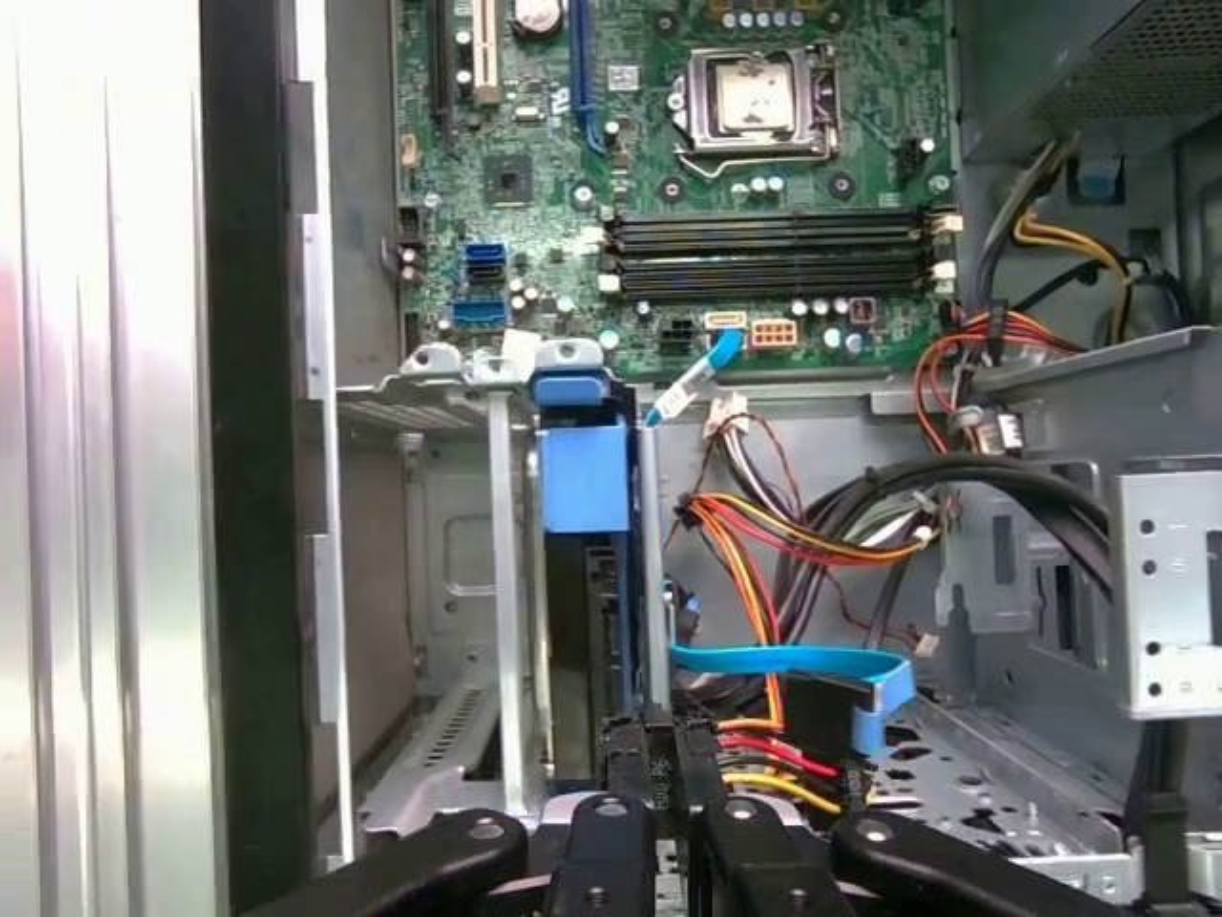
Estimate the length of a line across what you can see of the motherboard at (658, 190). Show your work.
Real size: about 24.6 cm
Endpoints: (400, 190), (953, 190)
Size in the image = 953 - 400 = 553 px
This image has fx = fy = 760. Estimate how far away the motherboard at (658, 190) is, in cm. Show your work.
Depth = focal length * real size / size in the image = 760 * 24.6 / 553 = 33.8 cm
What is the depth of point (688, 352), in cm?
33.2
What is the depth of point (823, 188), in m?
0.33
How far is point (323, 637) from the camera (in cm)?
17.8
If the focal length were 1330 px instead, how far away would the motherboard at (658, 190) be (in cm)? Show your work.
Depth = focal length * real size / size in the image = 1330 * 24.6 / 553 = 59.2 cm
